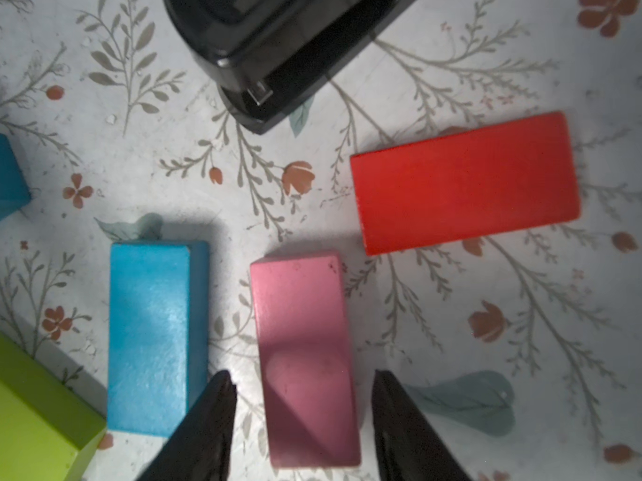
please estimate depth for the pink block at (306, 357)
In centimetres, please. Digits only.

10

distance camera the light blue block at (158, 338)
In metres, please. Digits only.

0.10

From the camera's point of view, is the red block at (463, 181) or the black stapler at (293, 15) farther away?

red block

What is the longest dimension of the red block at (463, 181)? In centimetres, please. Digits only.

6

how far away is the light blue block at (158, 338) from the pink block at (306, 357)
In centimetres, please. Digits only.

5

